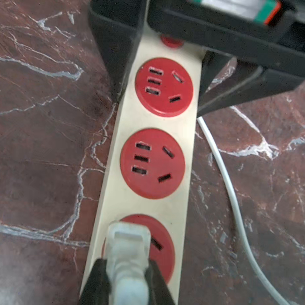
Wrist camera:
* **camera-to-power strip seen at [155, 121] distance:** 5.2 in
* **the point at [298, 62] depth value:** 3.8 in
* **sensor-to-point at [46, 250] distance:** 5.0 in
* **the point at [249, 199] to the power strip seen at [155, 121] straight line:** 4.0 in
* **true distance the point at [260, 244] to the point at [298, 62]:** 5.0 in
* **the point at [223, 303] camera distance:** 6.2 in
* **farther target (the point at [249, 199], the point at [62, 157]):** The point at [249, 199]
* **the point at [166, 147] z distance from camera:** 5.0 in
